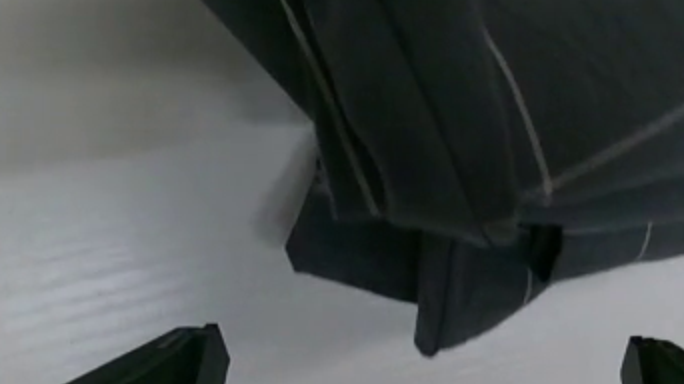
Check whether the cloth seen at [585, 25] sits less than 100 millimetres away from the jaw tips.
Yes
